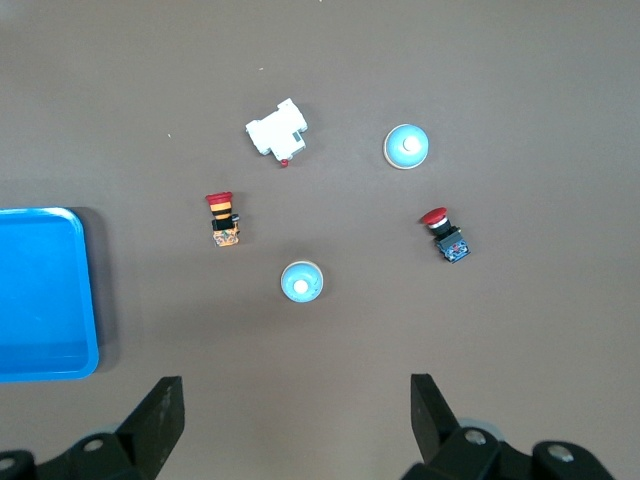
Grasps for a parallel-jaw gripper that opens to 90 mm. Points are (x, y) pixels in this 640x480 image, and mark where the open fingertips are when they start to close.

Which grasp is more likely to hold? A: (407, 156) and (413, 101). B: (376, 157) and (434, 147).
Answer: B

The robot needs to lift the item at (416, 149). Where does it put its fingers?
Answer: [[391, 123], [417, 172]]

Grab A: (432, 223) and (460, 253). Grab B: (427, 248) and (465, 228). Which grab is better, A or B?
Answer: B

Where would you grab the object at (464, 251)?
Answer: [[427, 243], [461, 223]]

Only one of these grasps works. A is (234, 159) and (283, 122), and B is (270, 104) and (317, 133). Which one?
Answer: B

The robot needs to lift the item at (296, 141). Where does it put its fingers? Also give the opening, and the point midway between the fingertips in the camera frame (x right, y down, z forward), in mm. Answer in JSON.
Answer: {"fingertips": [[258, 156], [308, 118]], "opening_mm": 90, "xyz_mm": [-56, -151, 561]}

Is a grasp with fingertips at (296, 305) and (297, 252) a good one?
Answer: Yes

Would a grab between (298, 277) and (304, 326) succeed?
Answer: No

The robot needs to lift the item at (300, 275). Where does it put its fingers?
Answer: [[276, 272], [328, 286]]

